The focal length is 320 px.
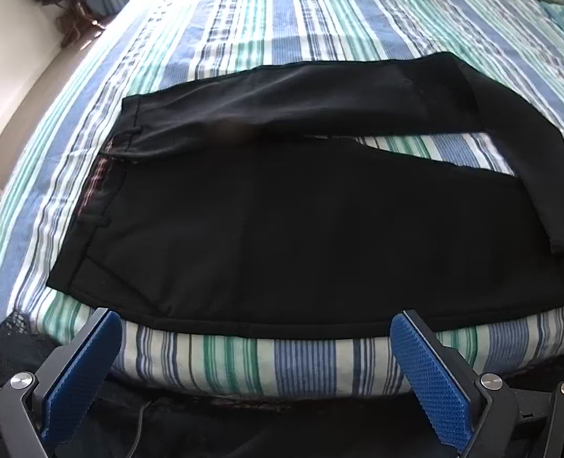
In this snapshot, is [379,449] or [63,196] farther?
[63,196]

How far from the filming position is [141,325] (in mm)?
271

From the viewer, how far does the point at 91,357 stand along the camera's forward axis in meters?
0.079

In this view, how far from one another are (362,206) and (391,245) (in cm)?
4.9

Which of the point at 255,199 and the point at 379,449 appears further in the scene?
the point at 255,199

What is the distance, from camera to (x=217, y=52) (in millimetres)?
516

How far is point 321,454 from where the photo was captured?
0.740ft

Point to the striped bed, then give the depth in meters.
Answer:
[310,12], 0.581 meters

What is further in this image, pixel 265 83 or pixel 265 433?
pixel 265 83

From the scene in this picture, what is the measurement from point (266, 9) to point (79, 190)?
556 millimetres

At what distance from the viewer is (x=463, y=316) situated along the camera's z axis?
25.1 cm

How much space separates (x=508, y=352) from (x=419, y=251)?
140mm

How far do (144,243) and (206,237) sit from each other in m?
0.069

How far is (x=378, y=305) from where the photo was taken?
0.263m

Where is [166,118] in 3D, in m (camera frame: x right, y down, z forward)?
(-0.162, -0.157, 0.419)

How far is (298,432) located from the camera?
0.241 metres

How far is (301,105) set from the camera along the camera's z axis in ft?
1.281

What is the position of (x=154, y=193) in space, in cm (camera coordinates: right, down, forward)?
(-14.4, -4.1, 34.5)
